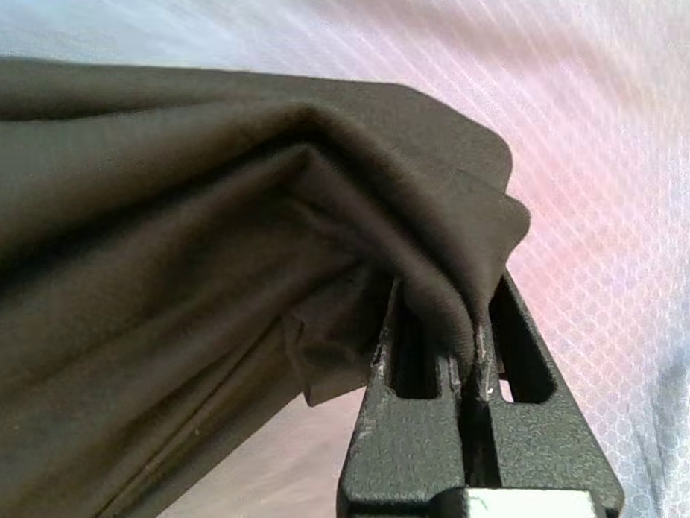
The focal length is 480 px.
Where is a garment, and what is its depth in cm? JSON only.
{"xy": [183, 215], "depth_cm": 13.4}
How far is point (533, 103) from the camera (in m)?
0.207
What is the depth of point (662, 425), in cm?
22.1
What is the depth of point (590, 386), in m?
0.213
